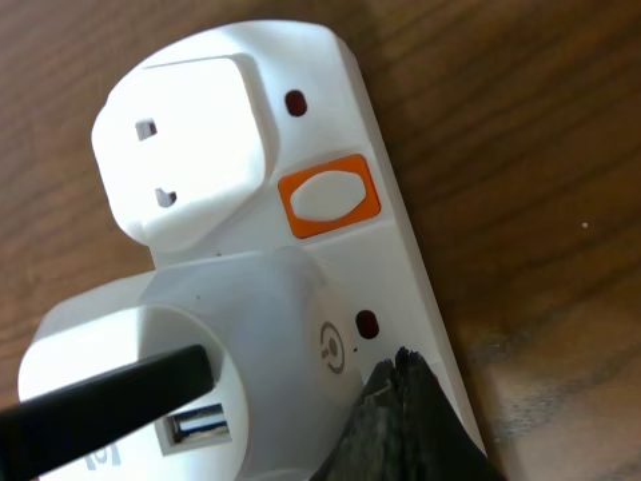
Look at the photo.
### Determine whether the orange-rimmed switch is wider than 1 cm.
Yes

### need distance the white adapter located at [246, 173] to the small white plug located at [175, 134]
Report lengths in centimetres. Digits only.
2.2

